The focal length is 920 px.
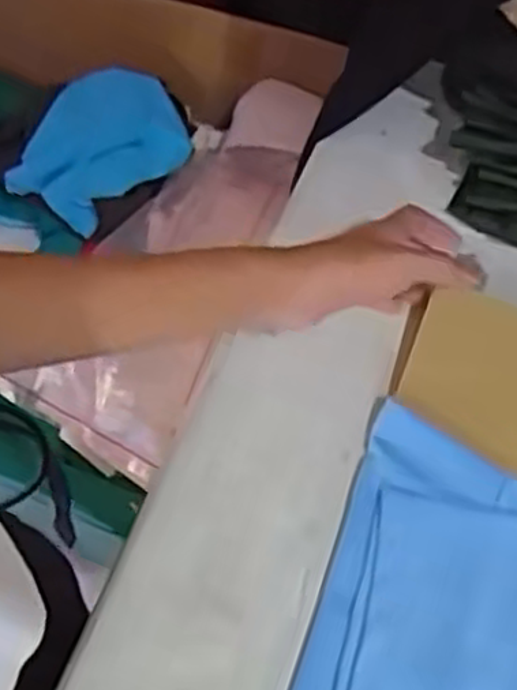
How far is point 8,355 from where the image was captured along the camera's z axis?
0.431 metres

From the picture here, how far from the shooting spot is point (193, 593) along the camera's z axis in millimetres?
464

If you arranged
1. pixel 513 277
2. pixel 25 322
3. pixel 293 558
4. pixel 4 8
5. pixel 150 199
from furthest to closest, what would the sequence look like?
pixel 4 8 → pixel 150 199 → pixel 513 277 → pixel 293 558 → pixel 25 322

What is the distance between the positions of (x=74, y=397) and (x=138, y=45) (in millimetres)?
444

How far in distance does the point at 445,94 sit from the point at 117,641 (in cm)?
40.3

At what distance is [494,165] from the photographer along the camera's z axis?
1.861ft

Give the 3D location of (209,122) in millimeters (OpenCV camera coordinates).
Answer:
(-57, -259, 1067)

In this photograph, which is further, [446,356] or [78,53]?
[78,53]

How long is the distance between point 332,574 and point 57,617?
0.732ft

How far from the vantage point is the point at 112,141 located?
0.925 m

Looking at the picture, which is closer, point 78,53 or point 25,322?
point 25,322

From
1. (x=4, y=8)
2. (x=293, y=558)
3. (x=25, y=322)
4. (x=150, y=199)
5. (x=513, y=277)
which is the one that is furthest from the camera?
(x=4, y=8)

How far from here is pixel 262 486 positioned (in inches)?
19.33

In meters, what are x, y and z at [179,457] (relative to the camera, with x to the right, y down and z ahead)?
(-0.043, 0.061, 0.496)

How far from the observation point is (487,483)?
1.610ft

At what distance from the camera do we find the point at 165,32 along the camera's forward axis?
1043mm

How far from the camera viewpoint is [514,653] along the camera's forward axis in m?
0.444

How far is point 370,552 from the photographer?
473mm

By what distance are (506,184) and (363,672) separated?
0.975 ft

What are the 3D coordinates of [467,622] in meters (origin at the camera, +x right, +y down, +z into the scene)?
(0.100, 0.134, 0.454)

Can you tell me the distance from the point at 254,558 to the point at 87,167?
1.822 ft

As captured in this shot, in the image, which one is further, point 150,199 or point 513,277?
point 150,199

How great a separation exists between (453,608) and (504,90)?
0.307m
